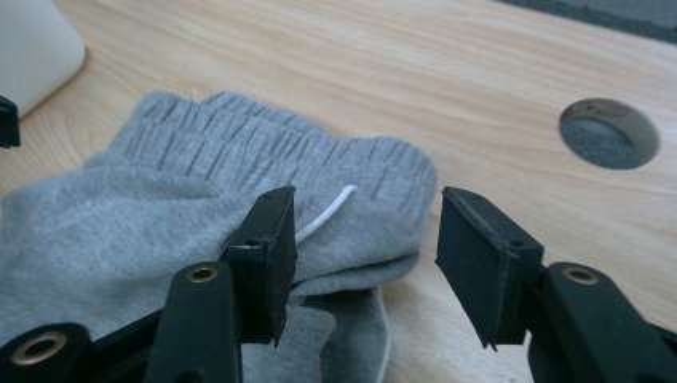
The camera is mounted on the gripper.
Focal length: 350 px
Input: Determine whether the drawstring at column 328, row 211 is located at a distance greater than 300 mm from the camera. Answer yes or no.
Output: No
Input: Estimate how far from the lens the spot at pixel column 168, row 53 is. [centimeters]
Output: 27.0 cm or so.
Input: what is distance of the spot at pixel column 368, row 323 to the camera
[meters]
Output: Close to 0.146 m.
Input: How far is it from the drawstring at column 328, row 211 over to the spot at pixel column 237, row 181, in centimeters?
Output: ~6.2 cm
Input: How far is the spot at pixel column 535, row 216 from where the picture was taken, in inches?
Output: 7.0 in, roughly.
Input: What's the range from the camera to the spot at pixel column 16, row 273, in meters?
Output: Looks like 0.126 m.
